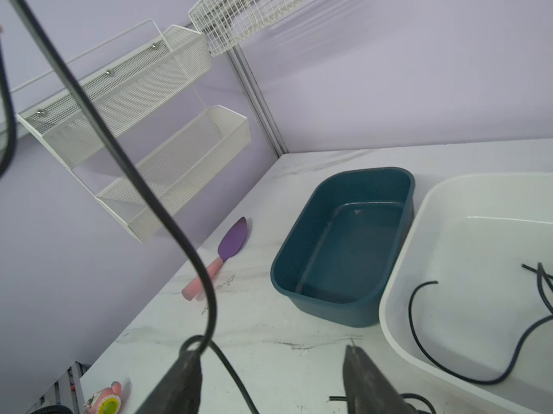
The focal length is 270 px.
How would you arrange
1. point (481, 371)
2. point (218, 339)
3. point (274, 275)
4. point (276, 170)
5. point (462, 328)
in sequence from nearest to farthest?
point (481, 371) < point (462, 328) < point (274, 275) < point (218, 339) < point (276, 170)

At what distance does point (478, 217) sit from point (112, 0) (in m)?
0.74

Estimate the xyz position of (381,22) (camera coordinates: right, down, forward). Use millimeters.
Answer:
(184, -303, 479)

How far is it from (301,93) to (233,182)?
291mm

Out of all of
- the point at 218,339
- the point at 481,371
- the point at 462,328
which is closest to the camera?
the point at 481,371

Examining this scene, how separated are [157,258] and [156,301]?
0.11 metres

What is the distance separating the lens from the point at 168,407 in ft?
0.22

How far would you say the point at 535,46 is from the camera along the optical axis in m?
0.39

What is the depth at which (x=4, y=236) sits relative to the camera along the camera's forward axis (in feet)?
1.53

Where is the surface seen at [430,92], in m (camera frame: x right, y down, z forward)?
(0.282, -0.198, 0.504)

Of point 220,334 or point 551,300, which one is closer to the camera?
point 551,300

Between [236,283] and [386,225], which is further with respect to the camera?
[236,283]

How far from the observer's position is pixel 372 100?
0.58 meters

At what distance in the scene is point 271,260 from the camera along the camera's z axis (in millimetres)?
509

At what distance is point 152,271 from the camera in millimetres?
646

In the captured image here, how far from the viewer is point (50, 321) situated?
1.726ft

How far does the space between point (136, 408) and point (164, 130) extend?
1.654 ft

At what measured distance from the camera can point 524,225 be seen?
332mm

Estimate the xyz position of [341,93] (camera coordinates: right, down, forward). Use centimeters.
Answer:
(14.6, -24.4, 61.9)

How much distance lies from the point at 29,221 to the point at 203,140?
375 mm

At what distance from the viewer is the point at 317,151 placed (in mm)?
790

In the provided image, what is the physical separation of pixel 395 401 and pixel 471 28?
52.5 cm

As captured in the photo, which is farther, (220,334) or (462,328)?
(220,334)
